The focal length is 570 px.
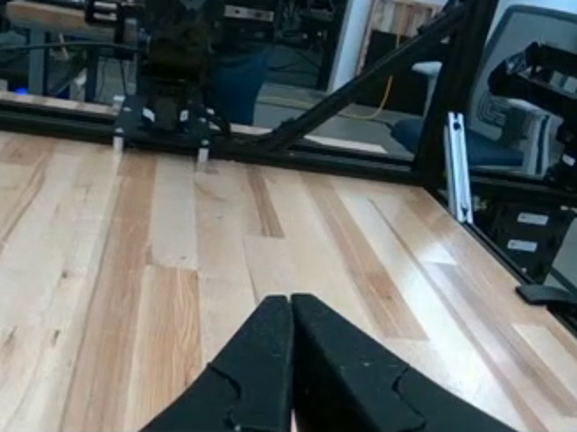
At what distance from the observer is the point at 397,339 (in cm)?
44.0

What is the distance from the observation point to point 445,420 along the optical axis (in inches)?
2.43

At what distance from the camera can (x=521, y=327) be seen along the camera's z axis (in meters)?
0.499

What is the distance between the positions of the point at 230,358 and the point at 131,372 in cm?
29.0

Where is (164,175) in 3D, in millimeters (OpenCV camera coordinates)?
(-143, -47, 652)

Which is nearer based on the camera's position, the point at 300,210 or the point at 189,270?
the point at 189,270

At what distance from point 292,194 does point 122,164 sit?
0.661ft

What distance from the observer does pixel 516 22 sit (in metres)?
2.532

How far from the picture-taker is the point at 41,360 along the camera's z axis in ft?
1.094

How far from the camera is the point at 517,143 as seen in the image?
97.18 inches

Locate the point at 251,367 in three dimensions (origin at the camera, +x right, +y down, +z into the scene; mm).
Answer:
(-5, 20, 74)

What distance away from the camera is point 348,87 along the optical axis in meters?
0.739

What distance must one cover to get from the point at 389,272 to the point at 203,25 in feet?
0.938

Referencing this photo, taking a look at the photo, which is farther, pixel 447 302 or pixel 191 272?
pixel 447 302

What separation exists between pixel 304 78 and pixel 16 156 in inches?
178.27

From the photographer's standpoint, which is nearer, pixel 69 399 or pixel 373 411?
pixel 373 411

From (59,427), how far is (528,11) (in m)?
2.677

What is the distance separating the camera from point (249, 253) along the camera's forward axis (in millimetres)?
522

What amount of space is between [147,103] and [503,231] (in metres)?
0.531

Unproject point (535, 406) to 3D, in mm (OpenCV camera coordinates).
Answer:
(168, 130, 400)

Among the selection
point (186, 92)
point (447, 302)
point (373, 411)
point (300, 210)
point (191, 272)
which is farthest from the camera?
point (186, 92)

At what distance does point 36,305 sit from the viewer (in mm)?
381

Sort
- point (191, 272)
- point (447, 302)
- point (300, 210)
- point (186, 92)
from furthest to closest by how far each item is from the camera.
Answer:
point (186, 92), point (300, 210), point (447, 302), point (191, 272)
